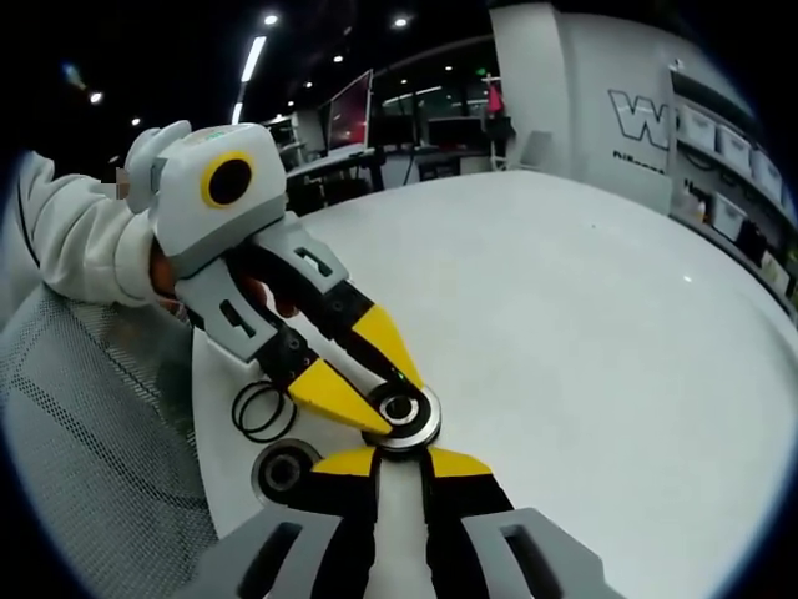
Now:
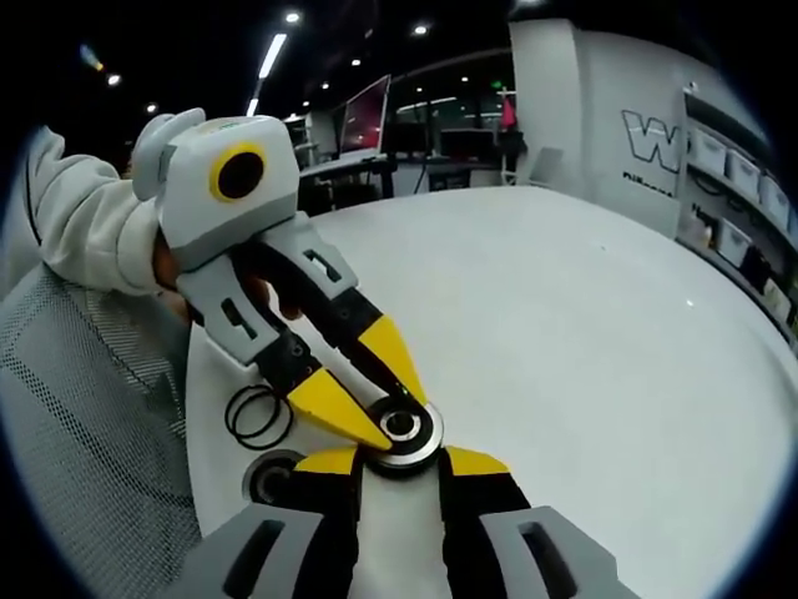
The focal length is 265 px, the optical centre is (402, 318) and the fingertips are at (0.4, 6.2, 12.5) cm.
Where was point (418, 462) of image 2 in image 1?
[418, 444]
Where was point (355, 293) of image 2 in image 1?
[347, 286]
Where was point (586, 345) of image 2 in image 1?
[579, 324]
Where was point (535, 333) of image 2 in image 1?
[527, 315]
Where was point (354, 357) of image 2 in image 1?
[350, 347]
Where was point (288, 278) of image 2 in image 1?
[282, 277]
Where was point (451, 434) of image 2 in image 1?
[448, 418]
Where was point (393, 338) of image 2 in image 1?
[386, 326]
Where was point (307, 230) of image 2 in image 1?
[297, 229]
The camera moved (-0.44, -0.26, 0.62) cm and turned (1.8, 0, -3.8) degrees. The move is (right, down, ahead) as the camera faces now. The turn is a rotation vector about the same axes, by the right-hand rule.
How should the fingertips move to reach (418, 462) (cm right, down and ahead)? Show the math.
Match in image 1: (418, 444)
Lens distortion: too large to triangulate
Depth by eye: about 10.9 cm
Right of the camera: about 0.7 cm
Down from the camera: about 6.6 cm
From the fingertips = (right, down, depth) - fingertips = (0.7, 6.6, 10.9) - (0.4, 6.2, 12.5) = (0.3, 0.4, -1.6) cm
Between the fingers? yes
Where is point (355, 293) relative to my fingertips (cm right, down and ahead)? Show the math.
Match in image 1: (347, 286)
Lens distortion: small
Corrected for the turn = (347, 286) rotated by (-1.8, 0, 3.8) degrees = (349, 291)
Parallax in x = 349 - 355 = -6 px, too small to triangulate
Depth by eye: about 13.2 cm
Right of the camera = (x - centre x) * depth / focal length = (355 - 402) * 13.2 / 265 = -2.3 cm
Down from the camera = (y - centre y) * depth / focal length = (293 - 318) * 13.2 / 265 = -1.2 cm
From the fingertips = (right, down, depth) - fingertips = (-2.3, -1.2, 13.2) - (0.4, 6.2, 12.5) = (-2.7, -7.4, 0.7) cm
Between the fingers? no
